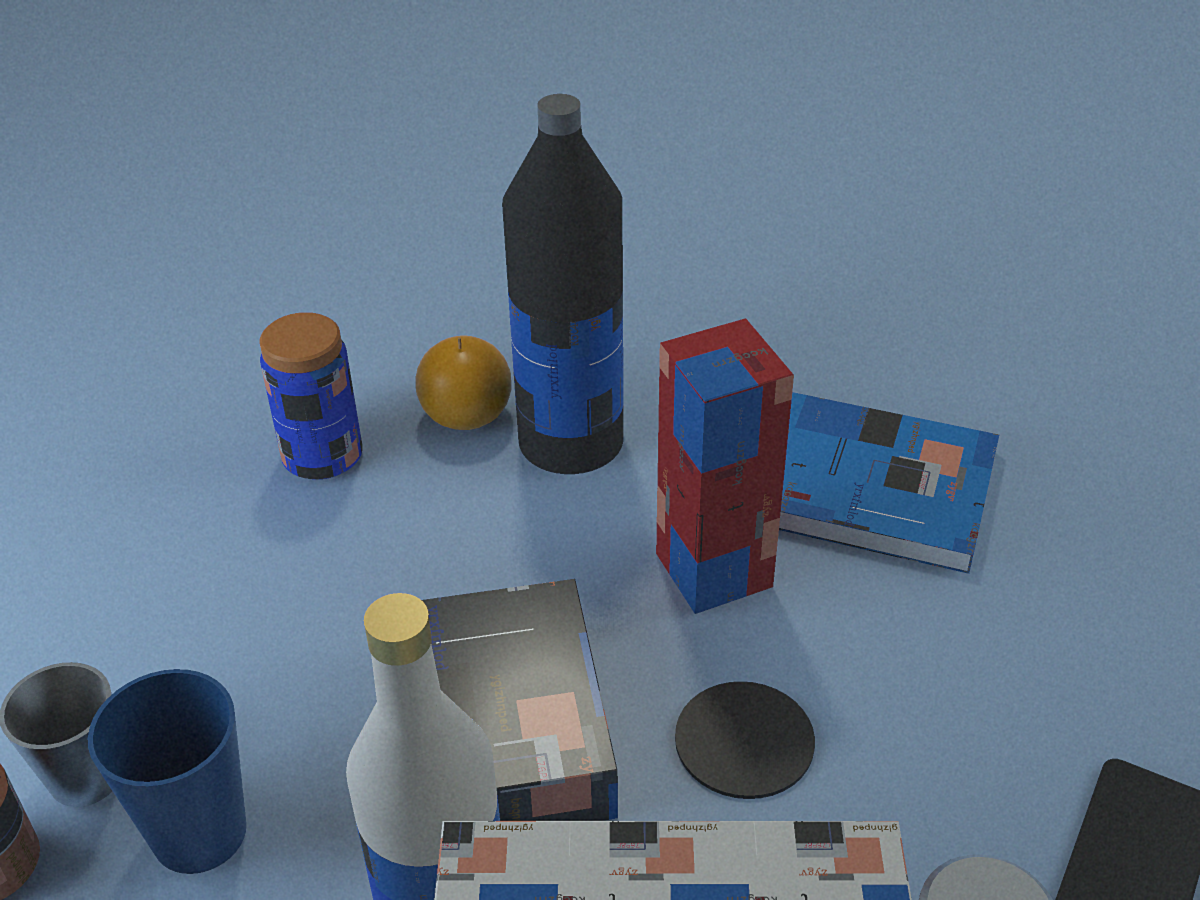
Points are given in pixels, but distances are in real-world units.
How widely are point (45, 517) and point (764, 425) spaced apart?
58.5 centimetres

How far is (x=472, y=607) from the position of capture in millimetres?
1013

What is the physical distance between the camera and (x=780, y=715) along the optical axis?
1003 millimetres

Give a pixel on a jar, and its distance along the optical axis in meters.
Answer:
[310, 395], 1.123 meters

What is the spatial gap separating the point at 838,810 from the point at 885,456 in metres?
0.33

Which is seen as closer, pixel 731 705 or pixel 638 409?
pixel 731 705

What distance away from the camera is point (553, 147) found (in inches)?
40.09

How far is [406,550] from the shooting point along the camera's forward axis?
1.13 m

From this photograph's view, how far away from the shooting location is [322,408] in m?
1.14

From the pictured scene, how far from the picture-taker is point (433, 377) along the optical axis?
1187mm

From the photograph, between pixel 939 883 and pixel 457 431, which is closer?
pixel 939 883

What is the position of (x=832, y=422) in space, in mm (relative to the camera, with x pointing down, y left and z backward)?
(-23, -191, -1201)

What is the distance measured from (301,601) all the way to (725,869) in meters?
0.58

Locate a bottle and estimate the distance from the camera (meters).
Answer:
(565,296), 1.069 meters

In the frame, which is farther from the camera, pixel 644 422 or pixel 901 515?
pixel 644 422

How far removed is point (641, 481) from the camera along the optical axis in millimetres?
1183

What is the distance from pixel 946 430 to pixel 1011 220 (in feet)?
1.18

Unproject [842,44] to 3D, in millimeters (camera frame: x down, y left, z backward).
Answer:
(-481, -287, -1733)

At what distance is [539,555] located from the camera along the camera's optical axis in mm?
1123
